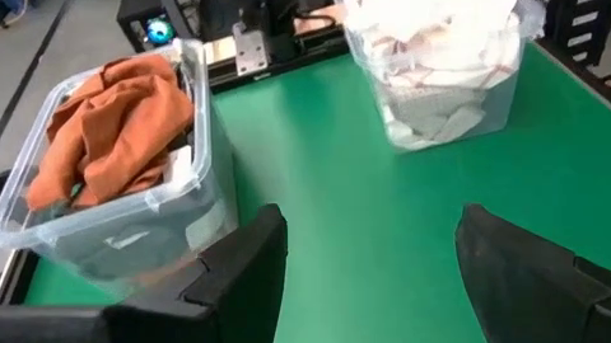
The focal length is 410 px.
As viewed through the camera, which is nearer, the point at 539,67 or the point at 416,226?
the point at 416,226

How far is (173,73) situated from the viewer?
45.5 cm

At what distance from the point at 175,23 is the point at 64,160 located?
181.3 cm

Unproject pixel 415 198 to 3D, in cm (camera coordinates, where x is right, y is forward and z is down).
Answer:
(12.4, 45.8, 3.1)

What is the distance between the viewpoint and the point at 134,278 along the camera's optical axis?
427mm

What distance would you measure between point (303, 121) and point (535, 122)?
0.307 meters

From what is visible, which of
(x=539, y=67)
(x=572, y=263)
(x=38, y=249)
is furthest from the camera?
(x=539, y=67)

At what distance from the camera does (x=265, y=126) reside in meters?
0.613

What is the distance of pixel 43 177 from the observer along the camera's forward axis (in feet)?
1.241

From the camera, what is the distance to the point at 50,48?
3414mm

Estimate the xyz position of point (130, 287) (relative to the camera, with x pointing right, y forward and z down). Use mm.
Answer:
(-179, 441, 120)

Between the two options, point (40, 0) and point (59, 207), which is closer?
point (59, 207)

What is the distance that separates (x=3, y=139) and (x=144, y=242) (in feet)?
9.260

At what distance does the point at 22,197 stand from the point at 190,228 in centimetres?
14.6

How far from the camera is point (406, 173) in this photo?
48.5 cm

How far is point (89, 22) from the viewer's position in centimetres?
362.9

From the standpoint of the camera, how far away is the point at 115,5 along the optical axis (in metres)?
3.738

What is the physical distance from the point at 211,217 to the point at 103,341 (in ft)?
1.244

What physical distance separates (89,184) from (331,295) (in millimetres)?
244

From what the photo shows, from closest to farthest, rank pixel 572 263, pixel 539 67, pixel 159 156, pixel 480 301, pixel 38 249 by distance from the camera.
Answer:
1. pixel 572 263
2. pixel 480 301
3. pixel 38 249
4. pixel 159 156
5. pixel 539 67

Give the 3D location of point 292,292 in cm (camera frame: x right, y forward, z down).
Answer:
(-1.3, 42.0, 12.2)

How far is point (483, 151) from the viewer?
18.82 inches
